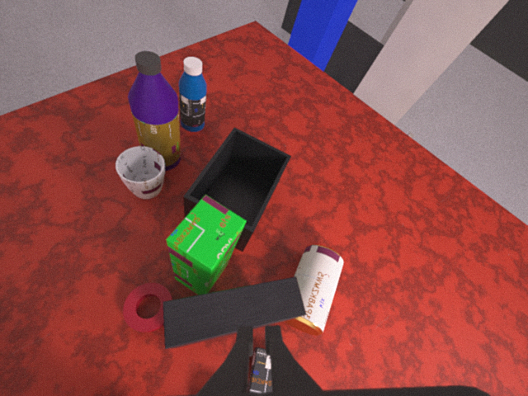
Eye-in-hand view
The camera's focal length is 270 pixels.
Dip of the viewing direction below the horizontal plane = 58 deg
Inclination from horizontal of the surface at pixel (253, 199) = 0 deg
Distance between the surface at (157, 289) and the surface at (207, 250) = 17 centimetres
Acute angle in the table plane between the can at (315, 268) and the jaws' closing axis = 63 deg
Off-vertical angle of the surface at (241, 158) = 0 deg
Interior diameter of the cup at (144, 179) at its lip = 6 centimetres
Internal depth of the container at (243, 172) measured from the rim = 9 centimetres
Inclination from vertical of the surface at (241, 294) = 90 deg
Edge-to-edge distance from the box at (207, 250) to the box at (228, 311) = 2 centimetres
